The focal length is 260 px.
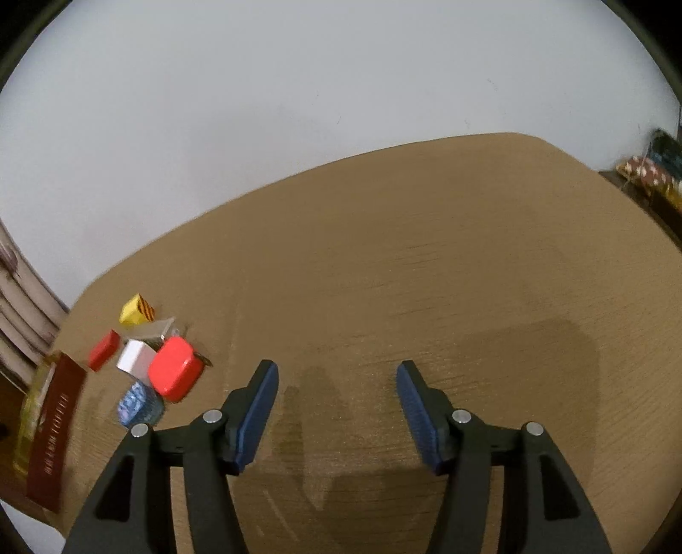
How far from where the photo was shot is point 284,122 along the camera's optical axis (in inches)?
16.97

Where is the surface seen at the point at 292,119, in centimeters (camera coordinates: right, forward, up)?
(-8.9, 42.9, 34.8)

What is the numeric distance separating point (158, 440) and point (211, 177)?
0.570 m

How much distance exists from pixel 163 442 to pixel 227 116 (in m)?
0.553

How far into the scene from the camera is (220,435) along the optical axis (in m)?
0.066

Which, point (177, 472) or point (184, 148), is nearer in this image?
point (177, 472)

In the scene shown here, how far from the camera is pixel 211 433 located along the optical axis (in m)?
0.063

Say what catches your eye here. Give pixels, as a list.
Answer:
- yellow cube (136, 310)
- plain pale wall (341, 85)

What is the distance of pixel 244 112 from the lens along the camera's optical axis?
40.1cm

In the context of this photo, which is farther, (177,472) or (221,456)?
(177,472)

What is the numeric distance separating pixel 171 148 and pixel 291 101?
0.901 feet

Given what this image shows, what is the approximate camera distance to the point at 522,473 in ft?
0.152

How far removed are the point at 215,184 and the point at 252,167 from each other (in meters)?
0.095

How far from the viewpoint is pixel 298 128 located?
0.441 metres

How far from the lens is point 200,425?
0.066m

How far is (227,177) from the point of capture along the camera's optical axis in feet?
1.616

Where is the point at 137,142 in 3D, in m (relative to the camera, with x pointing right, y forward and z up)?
(-0.441, 0.376, 0.338)

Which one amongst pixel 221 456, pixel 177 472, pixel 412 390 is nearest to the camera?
pixel 221 456
